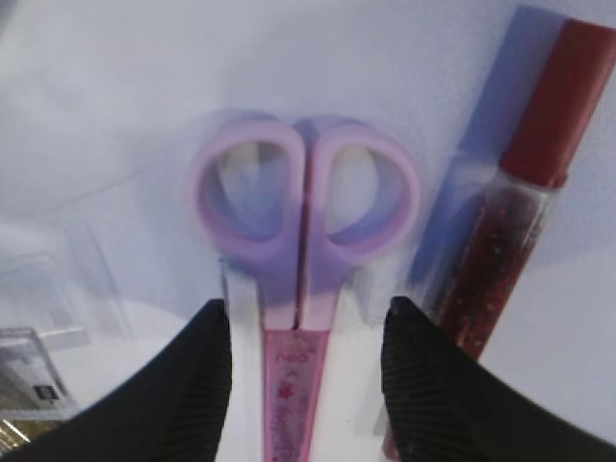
[request] how much left or right till im lined up with the red glitter glue tube @ (531, 175)
In centimeters, please.
[reply] Right: 4.8 cm
[request] State the up/down offset of the scissors @ (300, 264) from the gripper's pointing line in the gripper's own frame. In centimeters, please.
[reply] Up: 1.4 cm
[request] How far should you strafe to line up with the scissors @ (300, 264)? In centimeters, please.
[reply] Left: 0.1 cm
[request] Give the up/down error between the gripper's forward axis and the red glitter glue tube @ (531, 175), measured in the wrist camera view. In centimeters, please.
[reply] Up: 3.9 cm
